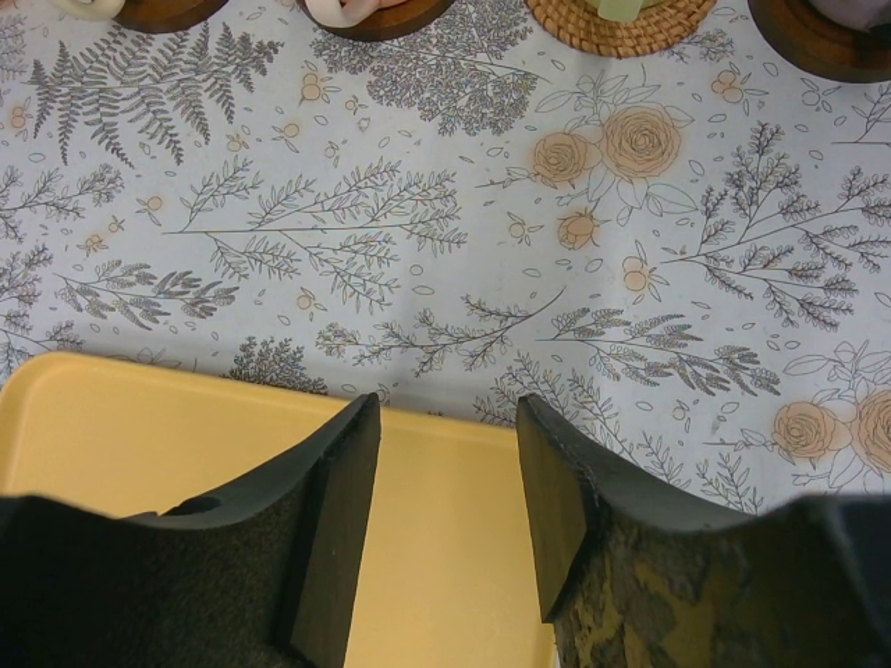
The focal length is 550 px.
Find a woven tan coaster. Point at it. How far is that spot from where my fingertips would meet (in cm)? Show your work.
Where the fingertips would meet: at (447, 408), depth ≈ 14.9 cm
Woven tan coaster: at (574, 21), depth ≈ 27.9 cm
Ahead = object depth − fingertip depth = 27.9 − 14.9 = 13.0 cm
Right of the fingertips ≈ 6.5 cm
Down from the fingertips ≈ -18.3 cm
Total distance = √(ahead² + right² + down²) = √(13.0² + 6.5² + (-18.3)²) = 23.4 cm
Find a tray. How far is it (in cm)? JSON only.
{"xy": [119, 439], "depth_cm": 29.0}
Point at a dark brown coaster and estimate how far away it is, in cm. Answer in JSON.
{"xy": [833, 52], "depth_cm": 25.8}
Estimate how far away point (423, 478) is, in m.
0.27
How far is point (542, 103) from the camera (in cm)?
28.3
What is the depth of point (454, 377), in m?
0.27
